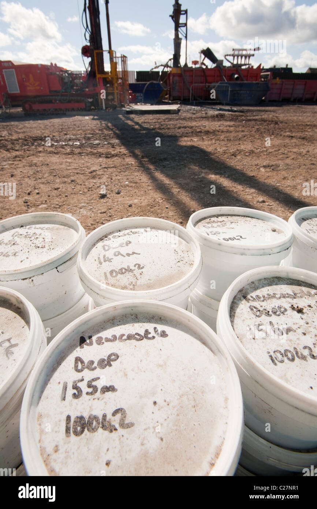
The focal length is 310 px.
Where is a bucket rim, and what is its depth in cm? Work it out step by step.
Position in the image: (143, 293)
Opposite edges: (78, 260), (202, 262)
Size in pixels = sqrt((202 - 78)**2 + (262 - 260)**2) = 124 px
Real size ~ 20.0 cm
Distance = focal length * real size / size in pixels = 310 * 20.0 / 124 = 50.0 cm
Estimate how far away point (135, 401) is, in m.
0.415
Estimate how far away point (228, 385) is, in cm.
42.0
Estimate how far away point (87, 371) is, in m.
0.430
